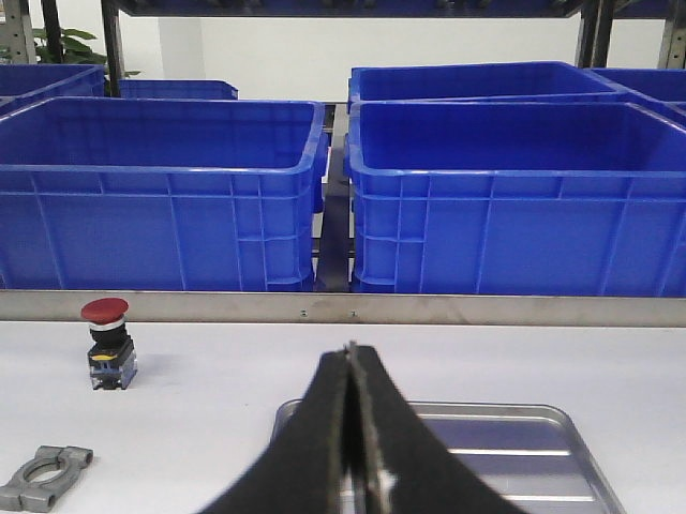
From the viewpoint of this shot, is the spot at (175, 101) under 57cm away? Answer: No
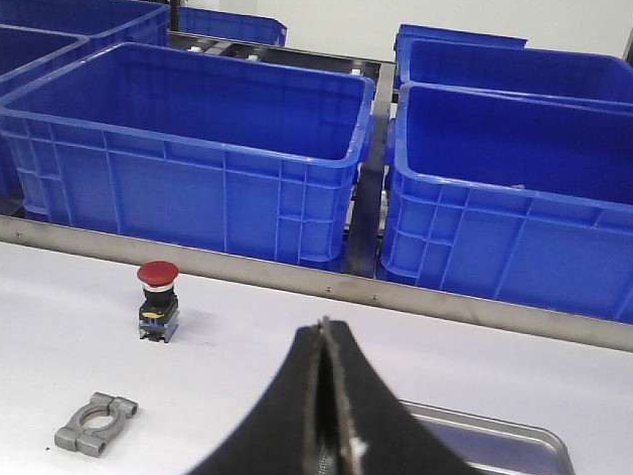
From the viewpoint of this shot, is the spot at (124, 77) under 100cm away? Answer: Yes
